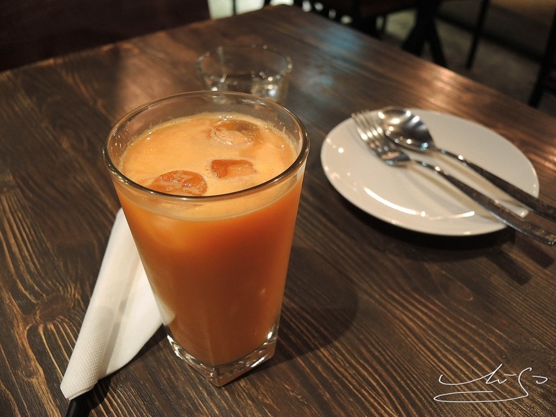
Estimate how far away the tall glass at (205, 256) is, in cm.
23.9
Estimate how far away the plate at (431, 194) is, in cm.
41.0
